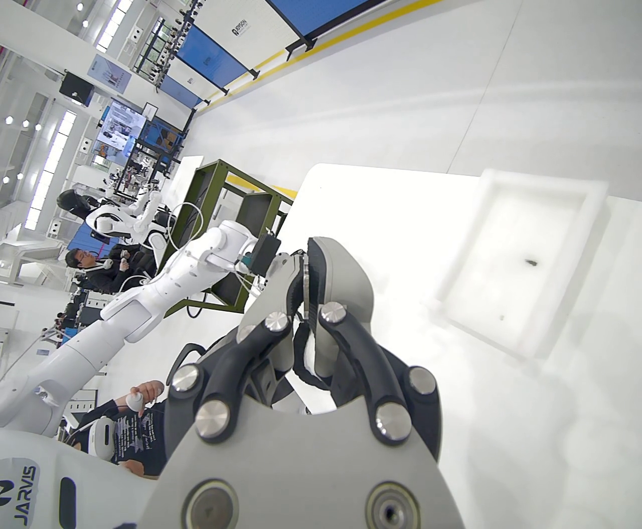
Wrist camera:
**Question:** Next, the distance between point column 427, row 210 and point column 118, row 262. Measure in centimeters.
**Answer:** 332.0 centimeters

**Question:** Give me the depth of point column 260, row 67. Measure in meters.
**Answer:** 3.298 meters

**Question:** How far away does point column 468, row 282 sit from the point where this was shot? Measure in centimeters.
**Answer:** 38.6 centimeters

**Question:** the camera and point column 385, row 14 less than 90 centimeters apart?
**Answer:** nope

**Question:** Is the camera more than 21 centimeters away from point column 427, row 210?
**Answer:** yep

